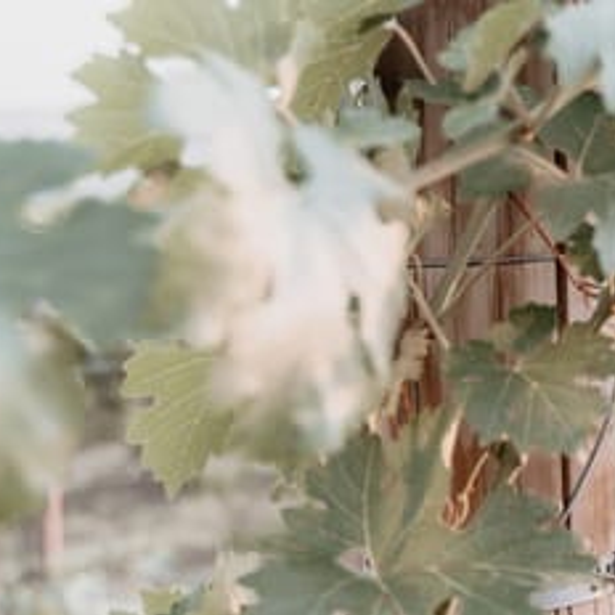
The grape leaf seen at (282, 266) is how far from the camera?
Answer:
About 34.1 in.
